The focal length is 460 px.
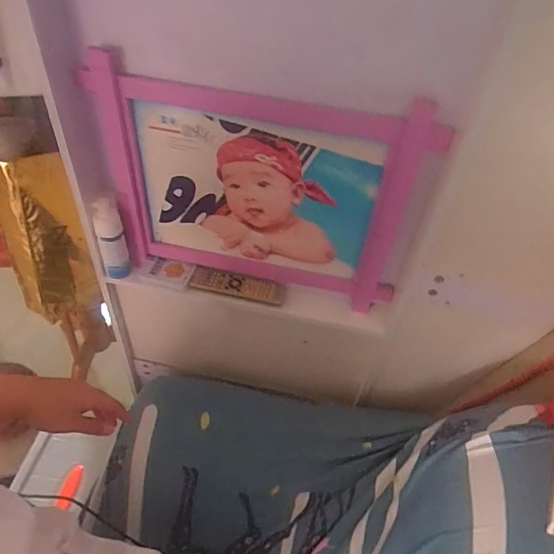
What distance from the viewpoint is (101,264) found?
34.91 inches

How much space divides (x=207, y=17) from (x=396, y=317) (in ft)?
1.845

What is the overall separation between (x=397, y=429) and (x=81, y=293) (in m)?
0.717

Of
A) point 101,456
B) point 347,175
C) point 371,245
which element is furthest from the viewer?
point 101,456

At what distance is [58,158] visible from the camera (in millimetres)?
797

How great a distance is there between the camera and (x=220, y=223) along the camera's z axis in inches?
32.65

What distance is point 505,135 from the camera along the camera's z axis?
593 millimetres

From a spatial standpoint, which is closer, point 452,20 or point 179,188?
point 452,20

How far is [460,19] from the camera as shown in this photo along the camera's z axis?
65.7 centimetres

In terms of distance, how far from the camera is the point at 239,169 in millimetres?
736

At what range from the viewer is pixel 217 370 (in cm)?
110.9

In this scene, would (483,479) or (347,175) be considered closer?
(483,479)

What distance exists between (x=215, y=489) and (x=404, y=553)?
0.405m

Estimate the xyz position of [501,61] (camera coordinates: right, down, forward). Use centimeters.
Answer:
(24.9, -23.9, 51.3)

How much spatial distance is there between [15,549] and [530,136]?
27.57 inches

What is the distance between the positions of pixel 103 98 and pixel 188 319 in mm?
450

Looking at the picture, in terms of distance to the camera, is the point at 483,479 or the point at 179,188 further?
the point at 179,188

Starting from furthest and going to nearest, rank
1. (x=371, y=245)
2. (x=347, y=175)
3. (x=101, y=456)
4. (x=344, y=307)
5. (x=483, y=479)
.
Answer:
1. (x=101, y=456)
2. (x=344, y=307)
3. (x=371, y=245)
4. (x=347, y=175)
5. (x=483, y=479)

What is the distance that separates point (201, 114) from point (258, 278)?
324 millimetres

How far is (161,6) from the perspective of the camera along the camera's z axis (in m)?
0.569

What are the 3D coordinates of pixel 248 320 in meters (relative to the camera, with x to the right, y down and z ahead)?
(-0.057, 0.087, 0.922)

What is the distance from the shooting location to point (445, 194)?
671 millimetres

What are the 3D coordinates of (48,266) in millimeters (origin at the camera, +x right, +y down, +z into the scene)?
(-464, -21, 933)
